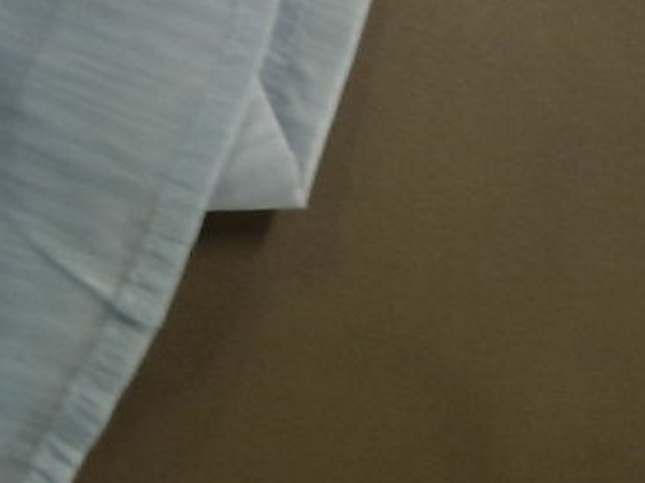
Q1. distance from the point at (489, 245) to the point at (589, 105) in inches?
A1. 1.7

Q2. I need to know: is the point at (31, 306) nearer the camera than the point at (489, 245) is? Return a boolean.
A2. True

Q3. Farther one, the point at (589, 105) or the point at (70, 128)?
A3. point at (589, 105)

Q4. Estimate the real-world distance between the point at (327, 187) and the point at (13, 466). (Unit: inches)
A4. 3.5

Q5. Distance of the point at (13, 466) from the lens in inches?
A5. 6.2

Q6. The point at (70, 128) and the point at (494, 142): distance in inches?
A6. 3.8

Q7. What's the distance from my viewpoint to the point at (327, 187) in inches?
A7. 7.3

